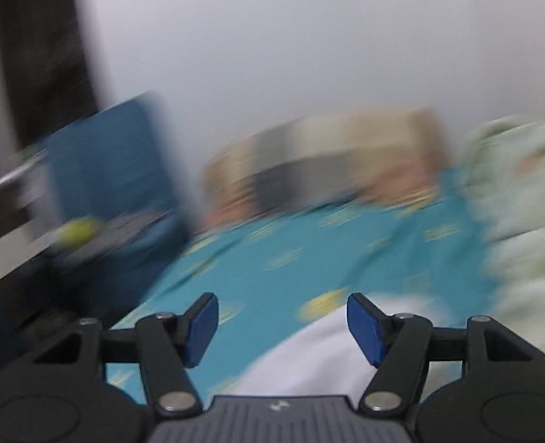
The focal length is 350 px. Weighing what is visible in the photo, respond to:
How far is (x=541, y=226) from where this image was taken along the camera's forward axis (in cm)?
29.2

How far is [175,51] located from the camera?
1.292 meters

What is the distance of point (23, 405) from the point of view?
0.046 metres

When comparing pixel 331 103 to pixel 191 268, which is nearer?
pixel 191 268

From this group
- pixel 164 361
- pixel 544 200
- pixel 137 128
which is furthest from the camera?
pixel 137 128

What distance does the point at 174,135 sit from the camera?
1431mm

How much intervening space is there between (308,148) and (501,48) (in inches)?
30.13

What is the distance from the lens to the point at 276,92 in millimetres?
1274

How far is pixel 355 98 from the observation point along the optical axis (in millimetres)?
1223

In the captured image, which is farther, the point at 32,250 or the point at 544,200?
the point at 32,250

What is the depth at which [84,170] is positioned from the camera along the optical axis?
1.420m

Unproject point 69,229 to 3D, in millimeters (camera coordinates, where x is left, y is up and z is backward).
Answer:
(837, -36, -1271)

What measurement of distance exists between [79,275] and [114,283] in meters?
0.137

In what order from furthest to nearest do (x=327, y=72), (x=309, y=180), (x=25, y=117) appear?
(x=25, y=117), (x=327, y=72), (x=309, y=180)

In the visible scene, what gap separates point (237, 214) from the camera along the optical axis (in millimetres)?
1091

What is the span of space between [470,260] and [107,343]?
0.615 metres

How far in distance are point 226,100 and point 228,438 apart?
54.68 inches

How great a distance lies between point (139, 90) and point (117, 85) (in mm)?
130

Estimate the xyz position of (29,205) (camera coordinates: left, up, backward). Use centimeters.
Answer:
(67.2, 4.2, -80.2)

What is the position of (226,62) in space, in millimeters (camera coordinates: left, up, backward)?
(183, 621, -1271)

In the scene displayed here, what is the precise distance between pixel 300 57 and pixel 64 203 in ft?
4.101

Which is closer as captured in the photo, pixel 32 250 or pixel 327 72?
pixel 32 250

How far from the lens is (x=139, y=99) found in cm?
138.1
